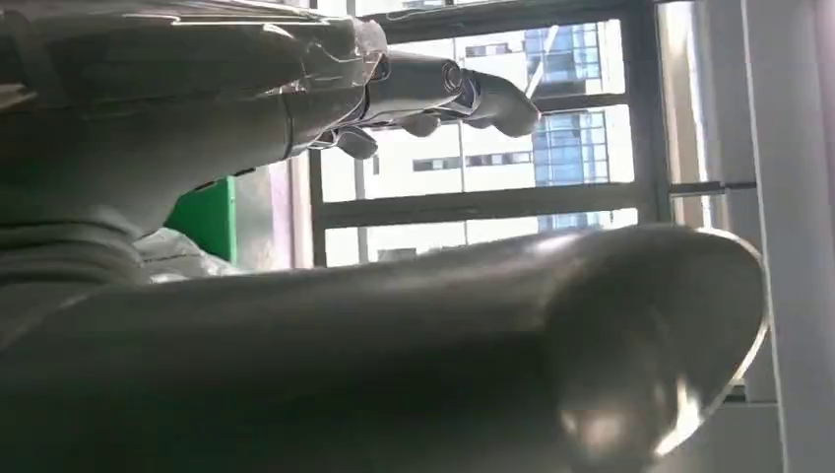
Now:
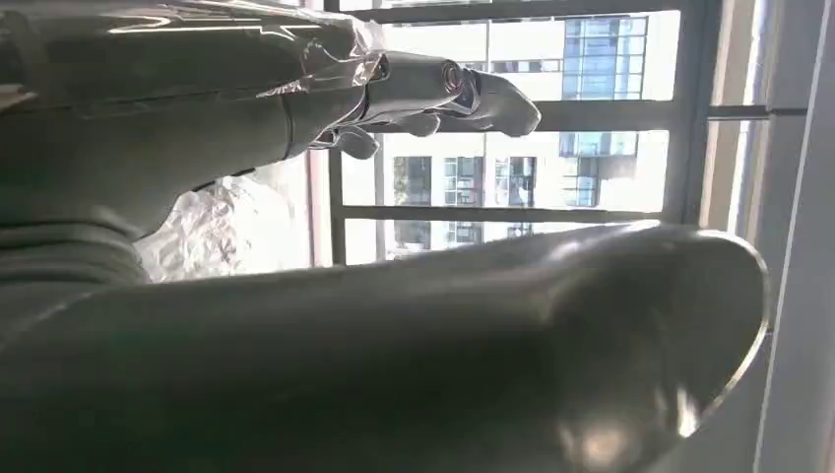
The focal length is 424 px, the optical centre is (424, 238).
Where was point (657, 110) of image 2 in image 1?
[623, 191]
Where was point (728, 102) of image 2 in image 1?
[686, 180]
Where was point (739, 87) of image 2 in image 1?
[694, 166]
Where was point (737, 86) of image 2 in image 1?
[691, 165]
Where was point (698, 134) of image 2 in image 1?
[664, 210]
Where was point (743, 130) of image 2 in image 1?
[705, 205]
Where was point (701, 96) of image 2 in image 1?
[660, 175]
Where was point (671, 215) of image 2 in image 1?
hidden
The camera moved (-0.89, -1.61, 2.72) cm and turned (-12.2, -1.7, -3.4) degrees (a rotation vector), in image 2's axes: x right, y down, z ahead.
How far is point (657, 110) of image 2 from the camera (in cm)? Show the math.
Match in image 1: (623, 191)
Lens distortion: small
Corrected for the turn = (623, 191) rotated by (12.2, 1.7, 3.4) degrees = (653, 108)
Parallax in x = 653 - 657 = -4 px, too small to triangulate
Estimated depth ≈ 233.1 cm
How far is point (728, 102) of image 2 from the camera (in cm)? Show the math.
Match in image 1: (686, 180)
Lens distortion: small
Corrected for the turn = (686, 180) rotated by (12.2, 1.7, 3.4) degrees = (724, 99)
Parallax in x = 724 - 728 = -4 px, too small to triangulate
Estimated depth ≈ 229.8 cm
